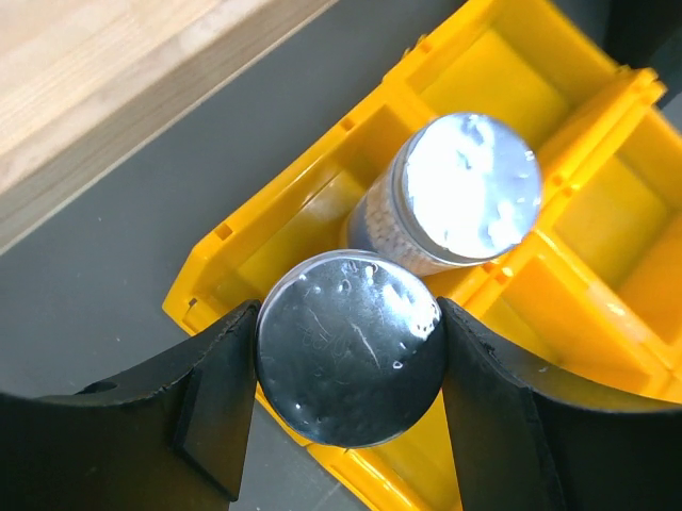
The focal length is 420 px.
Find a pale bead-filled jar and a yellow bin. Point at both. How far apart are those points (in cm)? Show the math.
Pale bead-filled jar: pixel (453, 202), depth ≈ 15.2 cm
Yellow bin: pixel (586, 295), depth ≈ 23.7 cm
Offset in the image plane ≈ 10.7 cm
Depth offset = 23.7 − 15.2 = 8.5 cm
Straight-line distance = √(offset in the image plane² + depth offset²) = √(10.7² + 8.5²) = 13.7 cm
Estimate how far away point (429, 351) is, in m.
0.118
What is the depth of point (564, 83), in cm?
33.2
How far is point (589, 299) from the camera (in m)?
0.237
